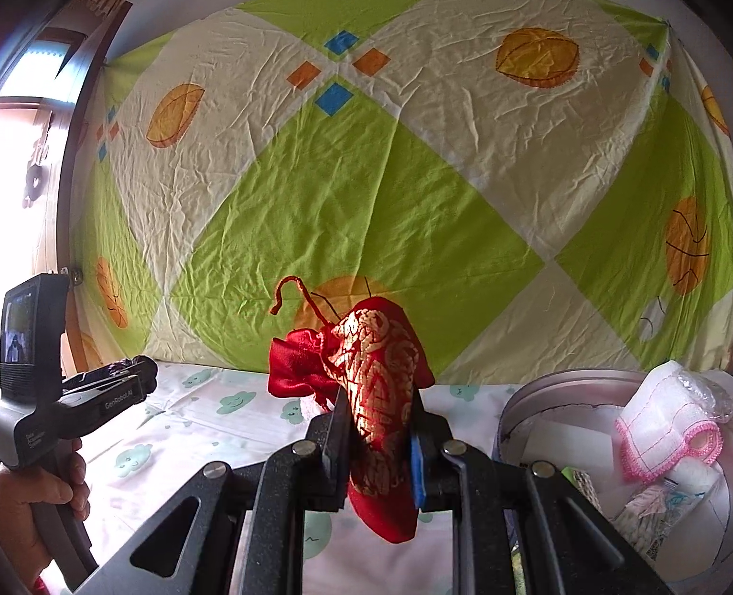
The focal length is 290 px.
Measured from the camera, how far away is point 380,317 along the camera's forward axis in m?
0.102

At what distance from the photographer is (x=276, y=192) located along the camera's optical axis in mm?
339

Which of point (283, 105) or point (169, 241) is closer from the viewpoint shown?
point (283, 105)

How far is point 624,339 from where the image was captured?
1.005 ft

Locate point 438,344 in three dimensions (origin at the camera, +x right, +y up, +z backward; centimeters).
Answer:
(9.2, -5.9, -36.5)

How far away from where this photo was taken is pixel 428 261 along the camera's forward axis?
0.325m

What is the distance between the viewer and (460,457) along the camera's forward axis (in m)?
0.068

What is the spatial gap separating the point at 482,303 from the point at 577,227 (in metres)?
0.161

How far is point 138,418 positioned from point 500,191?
21.26 inches

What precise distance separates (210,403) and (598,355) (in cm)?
56.4

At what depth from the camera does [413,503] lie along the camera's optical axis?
0.082 meters

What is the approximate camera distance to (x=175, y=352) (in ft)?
1.515

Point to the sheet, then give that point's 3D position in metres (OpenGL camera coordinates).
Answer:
(204, 416), at (-0.210, -0.150, -0.314)

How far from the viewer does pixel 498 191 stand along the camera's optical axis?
0.293 meters

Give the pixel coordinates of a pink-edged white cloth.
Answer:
[668, 426]

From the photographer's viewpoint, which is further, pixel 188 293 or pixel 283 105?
pixel 188 293

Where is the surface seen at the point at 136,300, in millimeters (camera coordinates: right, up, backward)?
(-446, 3, -442)

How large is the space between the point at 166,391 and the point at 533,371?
556mm

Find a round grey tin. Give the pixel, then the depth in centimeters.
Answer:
(563, 393), 25.2 centimeters

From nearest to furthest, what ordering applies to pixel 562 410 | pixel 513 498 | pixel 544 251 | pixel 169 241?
1. pixel 513 498
2. pixel 562 410
3. pixel 544 251
4. pixel 169 241
